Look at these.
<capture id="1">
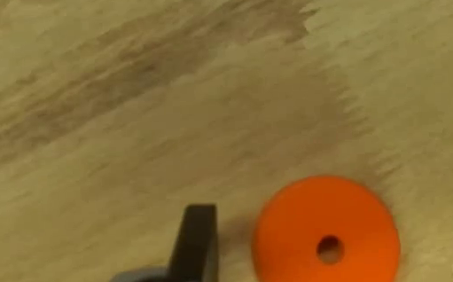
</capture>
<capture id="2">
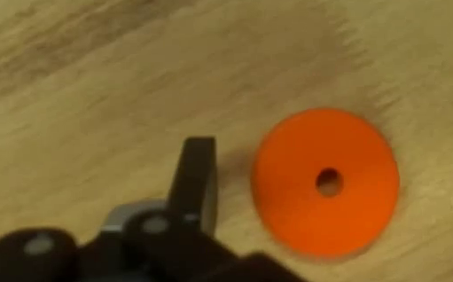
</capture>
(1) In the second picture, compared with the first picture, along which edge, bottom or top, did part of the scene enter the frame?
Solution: Bottom.
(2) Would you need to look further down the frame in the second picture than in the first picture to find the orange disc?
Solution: No.
